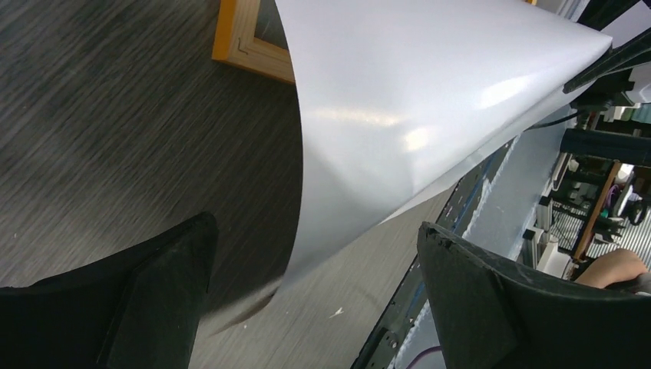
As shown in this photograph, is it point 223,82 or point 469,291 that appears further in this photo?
point 223,82

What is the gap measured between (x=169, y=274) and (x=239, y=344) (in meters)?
0.21

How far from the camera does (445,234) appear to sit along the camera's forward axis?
12.3 cm

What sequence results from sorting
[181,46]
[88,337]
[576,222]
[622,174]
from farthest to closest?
[576,222] > [622,174] > [181,46] > [88,337]

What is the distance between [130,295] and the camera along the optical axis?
81 mm

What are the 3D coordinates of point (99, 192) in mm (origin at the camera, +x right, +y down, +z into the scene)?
(-121, 4, 177)

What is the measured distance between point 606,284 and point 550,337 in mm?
1150

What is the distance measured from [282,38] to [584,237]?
3.16 meters

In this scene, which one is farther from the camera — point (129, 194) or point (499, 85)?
point (129, 194)

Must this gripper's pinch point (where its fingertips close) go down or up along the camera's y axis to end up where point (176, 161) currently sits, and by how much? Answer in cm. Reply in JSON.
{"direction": "up", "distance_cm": 3.3}

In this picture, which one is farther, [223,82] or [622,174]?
[622,174]

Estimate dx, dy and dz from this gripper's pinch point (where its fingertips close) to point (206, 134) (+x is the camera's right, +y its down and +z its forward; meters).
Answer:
(-0.072, -0.050, 0.060)

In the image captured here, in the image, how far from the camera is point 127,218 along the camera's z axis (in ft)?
0.62

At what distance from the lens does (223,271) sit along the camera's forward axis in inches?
9.74

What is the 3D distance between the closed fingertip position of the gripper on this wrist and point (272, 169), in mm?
115

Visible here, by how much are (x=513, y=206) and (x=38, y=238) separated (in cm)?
82.4

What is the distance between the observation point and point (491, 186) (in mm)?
609

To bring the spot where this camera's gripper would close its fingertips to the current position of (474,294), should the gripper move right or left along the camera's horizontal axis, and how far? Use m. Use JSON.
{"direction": "right", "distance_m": 0.046}

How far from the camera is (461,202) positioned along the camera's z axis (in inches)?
20.99

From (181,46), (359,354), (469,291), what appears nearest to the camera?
(469,291)

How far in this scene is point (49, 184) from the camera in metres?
0.16

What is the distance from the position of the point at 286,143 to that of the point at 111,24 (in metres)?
0.13

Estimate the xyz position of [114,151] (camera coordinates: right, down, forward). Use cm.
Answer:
(-11.3, -1.8, 17.6)

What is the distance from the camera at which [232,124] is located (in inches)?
8.66

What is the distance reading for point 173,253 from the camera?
4.09 inches

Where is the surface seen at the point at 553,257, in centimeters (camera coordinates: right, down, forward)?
(75.4, 23.8, 108.6)

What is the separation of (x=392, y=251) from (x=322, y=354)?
0.481ft
